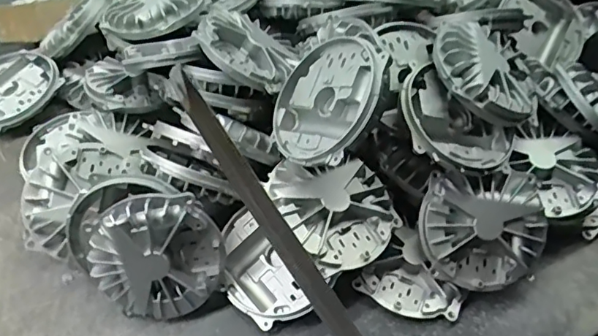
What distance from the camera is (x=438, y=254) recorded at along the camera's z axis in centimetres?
44.6

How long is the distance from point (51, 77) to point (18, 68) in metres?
0.052

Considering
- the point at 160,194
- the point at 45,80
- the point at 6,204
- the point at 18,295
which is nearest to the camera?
the point at 160,194

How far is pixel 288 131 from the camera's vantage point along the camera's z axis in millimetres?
440

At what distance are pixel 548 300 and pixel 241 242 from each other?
0.926 ft

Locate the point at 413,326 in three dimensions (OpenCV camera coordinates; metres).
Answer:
(0.099, 0.138, 0.455)

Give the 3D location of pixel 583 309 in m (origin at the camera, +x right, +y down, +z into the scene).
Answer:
(0.256, 0.127, 0.472)

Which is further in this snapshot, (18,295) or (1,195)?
(1,195)

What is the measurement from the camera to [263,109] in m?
0.497

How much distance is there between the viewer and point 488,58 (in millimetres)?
455

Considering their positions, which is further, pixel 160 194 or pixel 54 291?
pixel 54 291

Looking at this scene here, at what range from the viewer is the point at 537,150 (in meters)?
0.488

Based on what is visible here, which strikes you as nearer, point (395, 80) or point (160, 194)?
point (160, 194)

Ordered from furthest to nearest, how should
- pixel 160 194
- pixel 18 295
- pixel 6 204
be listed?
pixel 6 204, pixel 18 295, pixel 160 194

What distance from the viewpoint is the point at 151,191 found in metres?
0.421

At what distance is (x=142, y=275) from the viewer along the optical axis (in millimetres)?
422

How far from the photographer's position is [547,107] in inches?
19.74

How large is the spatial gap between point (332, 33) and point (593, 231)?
317 mm

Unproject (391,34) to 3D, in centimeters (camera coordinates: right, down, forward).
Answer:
(8.6, -12.4, 48.6)

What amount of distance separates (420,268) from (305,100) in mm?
184

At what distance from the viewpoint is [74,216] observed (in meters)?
0.431

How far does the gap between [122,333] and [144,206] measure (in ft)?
0.387

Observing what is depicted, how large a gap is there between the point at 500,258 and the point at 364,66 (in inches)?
8.11
